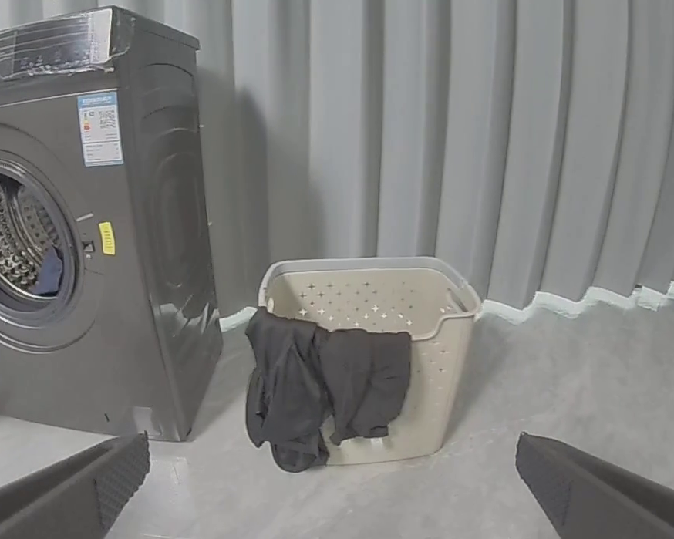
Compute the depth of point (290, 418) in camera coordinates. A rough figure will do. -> around 62 cm
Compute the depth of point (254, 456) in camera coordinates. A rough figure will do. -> around 80 cm
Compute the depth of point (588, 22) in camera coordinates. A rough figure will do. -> around 97 cm
